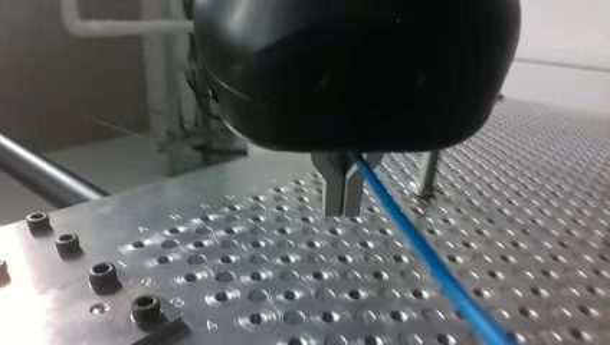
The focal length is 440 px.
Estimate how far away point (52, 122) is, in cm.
219.7
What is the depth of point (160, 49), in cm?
188.1
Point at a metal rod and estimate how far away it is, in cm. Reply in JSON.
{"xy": [422, 187], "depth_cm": 29.3}
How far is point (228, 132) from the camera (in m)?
2.130
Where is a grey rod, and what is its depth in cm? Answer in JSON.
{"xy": [58, 186], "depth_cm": 34.0}
